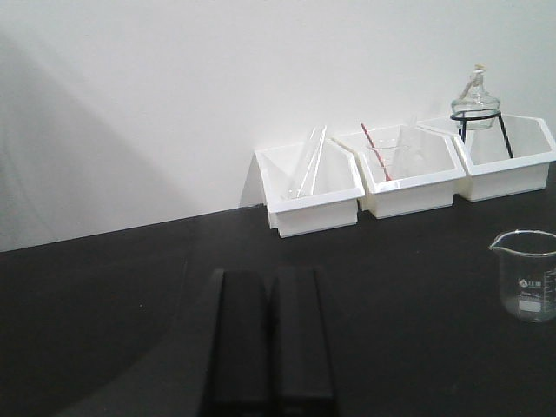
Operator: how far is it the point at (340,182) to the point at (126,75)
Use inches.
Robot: 17.5 in
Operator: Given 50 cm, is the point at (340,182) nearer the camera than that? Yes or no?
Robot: No
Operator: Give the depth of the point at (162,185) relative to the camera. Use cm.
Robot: 86.6 cm
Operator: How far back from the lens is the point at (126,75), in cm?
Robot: 80.5 cm
